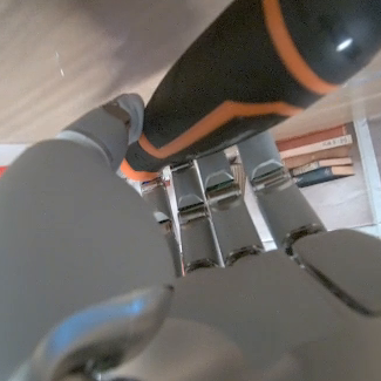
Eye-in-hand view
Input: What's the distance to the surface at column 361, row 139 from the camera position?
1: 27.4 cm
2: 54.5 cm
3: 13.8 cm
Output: 2
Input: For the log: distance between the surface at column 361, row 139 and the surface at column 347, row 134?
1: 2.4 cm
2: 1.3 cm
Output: 1
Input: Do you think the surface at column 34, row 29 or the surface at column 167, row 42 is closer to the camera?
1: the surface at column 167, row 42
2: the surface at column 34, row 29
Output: 2
